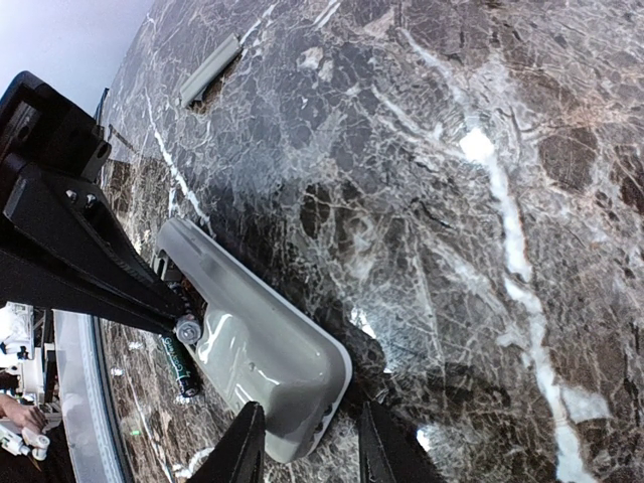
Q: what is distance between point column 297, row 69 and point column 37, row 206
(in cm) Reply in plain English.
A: Straight-line distance, point column 297, row 69 to point column 37, row 206: 11.9 cm.
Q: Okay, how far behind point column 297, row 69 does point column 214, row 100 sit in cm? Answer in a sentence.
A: Behind point column 297, row 69, at a greater camera distance, sits point column 214, row 100, by 5.0 cm.
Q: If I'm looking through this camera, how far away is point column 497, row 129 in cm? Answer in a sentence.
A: The estimated depth of point column 497, row 129 from the camera is 8.1 cm.
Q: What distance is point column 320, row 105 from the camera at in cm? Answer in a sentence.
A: From the lens, point column 320, row 105 is about 12.8 cm away.
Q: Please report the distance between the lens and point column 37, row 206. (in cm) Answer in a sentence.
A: Looking through the camera, point column 37, row 206 is about 8.7 cm away.
